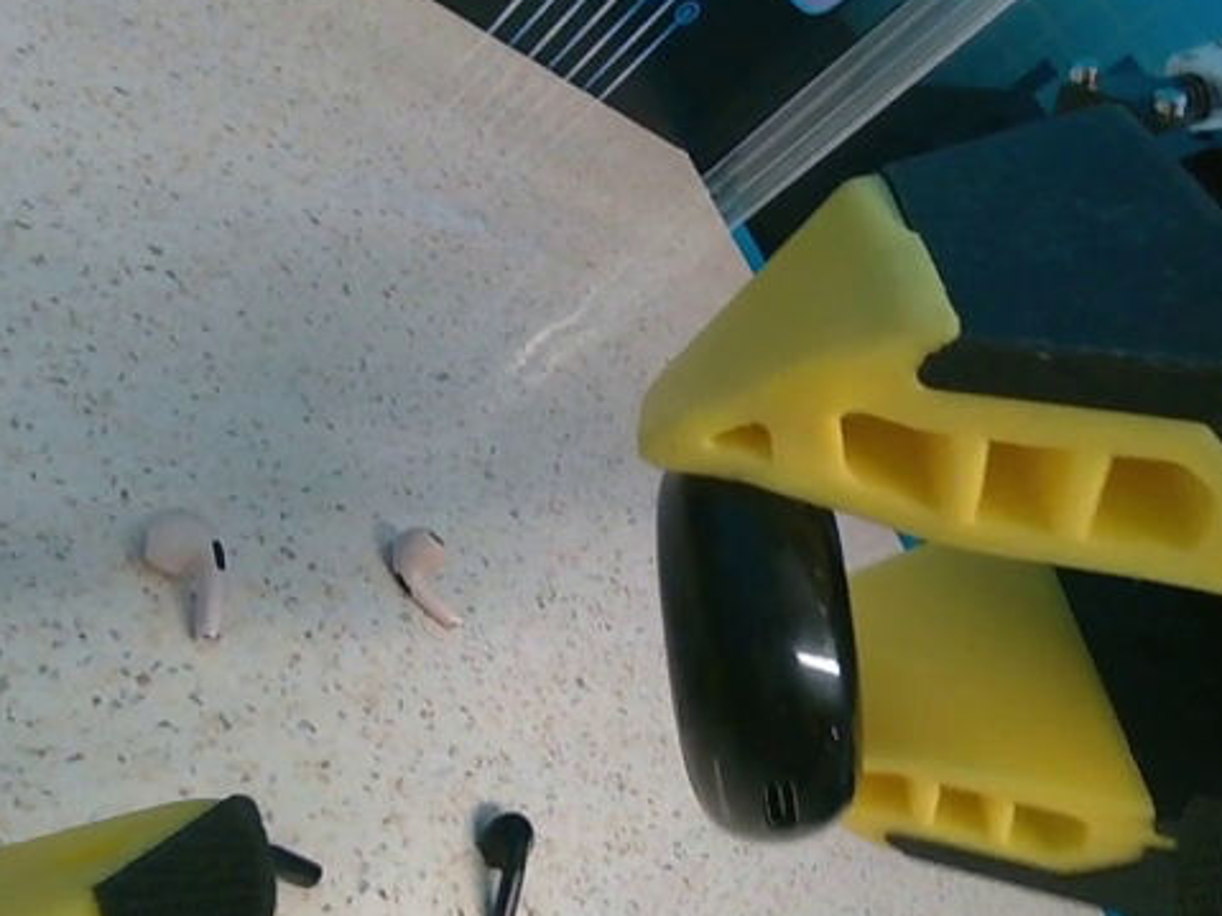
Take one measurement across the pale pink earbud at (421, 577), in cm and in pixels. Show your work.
True size ≈ 2.7 cm
Endpoints: (411, 528), (430, 613)
Size in pixels = √((430 - 411)² + (613 - 528)²) = 87 px
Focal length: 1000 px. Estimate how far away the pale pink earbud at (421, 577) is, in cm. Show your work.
Distance = focal length × true size / size in pixels = 1000 × 2.7 / 87 = 31.0 cm
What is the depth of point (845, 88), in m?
0.78
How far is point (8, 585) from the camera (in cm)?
21.5
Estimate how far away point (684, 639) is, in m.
0.10
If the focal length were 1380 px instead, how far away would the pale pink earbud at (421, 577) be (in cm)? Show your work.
Distance = focal length × true size / size in pixels = 1380 × 2.7 / 87 = 42.8 cm
